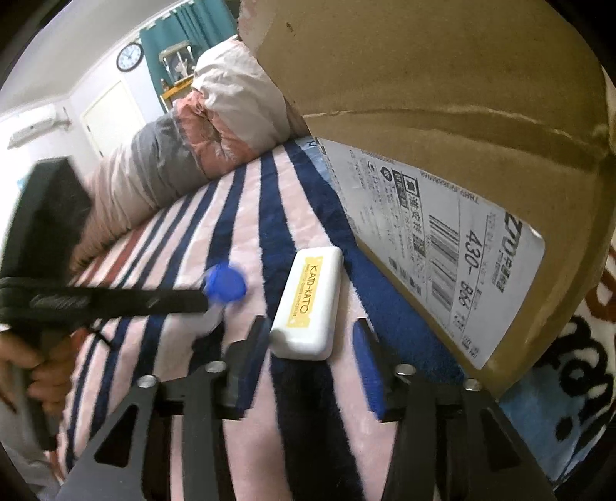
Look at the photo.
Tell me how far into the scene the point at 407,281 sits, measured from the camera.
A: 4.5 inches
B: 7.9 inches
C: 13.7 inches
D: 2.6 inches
A
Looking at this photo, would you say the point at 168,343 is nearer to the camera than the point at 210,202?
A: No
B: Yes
B
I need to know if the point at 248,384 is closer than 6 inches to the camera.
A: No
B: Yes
B
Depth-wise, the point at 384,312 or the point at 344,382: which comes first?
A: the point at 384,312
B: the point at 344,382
B
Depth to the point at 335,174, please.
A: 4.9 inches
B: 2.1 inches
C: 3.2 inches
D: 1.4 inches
A
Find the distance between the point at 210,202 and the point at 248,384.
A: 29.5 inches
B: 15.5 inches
B
